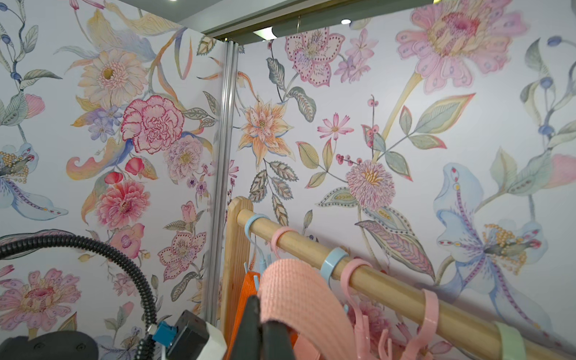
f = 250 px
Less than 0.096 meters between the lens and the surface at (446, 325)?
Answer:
No
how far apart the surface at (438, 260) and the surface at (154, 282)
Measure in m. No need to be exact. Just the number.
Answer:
0.73
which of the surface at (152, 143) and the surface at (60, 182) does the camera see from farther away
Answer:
surface at (152, 143)
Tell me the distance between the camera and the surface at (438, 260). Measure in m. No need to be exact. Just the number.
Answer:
0.47
